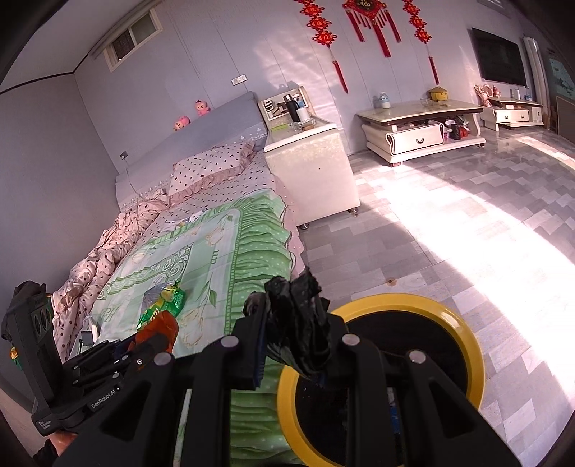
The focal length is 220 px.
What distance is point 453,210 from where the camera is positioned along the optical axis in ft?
3.484

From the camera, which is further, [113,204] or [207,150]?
[113,204]

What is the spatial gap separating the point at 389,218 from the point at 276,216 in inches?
31.69

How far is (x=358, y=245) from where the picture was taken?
3.874 feet

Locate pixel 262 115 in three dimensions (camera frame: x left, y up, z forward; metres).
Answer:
(0.235, 1.206, 1.790)

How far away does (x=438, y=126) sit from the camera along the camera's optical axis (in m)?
1.426

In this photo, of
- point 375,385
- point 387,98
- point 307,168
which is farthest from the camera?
point 387,98

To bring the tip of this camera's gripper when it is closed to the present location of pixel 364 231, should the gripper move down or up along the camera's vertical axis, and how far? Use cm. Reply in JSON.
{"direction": "up", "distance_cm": 11.6}

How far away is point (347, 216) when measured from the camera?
142.4cm

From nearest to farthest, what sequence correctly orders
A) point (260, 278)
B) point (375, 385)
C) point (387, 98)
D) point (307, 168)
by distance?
1. point (375, 385)
2. point (260, 278)
3. point (307, 168)
4. point (387, 98)

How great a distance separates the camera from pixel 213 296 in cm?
48.6

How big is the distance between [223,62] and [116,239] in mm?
1998

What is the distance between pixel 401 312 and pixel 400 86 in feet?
8.564

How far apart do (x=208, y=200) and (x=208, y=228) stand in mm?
674

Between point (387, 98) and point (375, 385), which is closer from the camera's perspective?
point (375, 385)

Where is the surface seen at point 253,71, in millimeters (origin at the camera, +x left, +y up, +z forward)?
(343, 1750, 1703)

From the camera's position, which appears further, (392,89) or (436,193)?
(392,89)

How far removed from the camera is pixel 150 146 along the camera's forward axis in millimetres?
2084

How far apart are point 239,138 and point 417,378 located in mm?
2059

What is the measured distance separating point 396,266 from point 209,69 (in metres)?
2.428

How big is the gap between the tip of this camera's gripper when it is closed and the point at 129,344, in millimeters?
180

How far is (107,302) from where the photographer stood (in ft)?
2.456

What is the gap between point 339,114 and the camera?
6.572 feet

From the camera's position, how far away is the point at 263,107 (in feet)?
5.802

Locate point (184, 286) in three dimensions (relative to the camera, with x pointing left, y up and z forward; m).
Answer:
(0.300, -0.122, 0.587)

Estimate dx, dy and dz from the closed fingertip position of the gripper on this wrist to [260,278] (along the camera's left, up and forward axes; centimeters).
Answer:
(6.3, -4.0, 36.7)

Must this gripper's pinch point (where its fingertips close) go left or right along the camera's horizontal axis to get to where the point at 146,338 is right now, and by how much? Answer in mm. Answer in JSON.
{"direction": "left", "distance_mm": 138}
